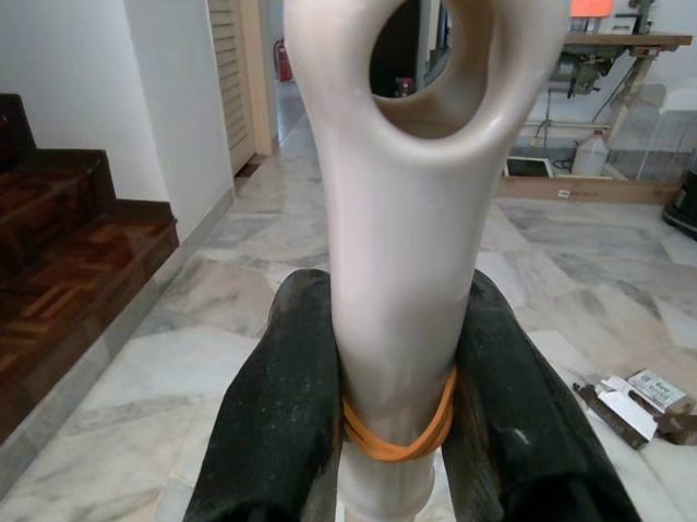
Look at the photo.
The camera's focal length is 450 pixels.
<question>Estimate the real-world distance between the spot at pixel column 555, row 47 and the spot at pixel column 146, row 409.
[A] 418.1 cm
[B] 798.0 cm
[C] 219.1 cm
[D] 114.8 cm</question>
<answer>[D]</answer>
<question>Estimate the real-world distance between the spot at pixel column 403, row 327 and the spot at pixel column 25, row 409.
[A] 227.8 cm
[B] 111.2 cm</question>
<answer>[B]</answer>
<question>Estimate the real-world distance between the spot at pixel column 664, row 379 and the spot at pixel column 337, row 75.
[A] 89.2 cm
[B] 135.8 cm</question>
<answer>[B]</answer>
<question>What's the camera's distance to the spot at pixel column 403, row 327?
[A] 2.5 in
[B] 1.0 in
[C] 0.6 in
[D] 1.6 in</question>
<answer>[A]</answer>
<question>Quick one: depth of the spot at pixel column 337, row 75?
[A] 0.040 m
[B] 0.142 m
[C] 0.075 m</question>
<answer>[C]</answer>
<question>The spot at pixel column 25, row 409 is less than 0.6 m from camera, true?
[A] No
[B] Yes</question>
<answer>[A]</answer>
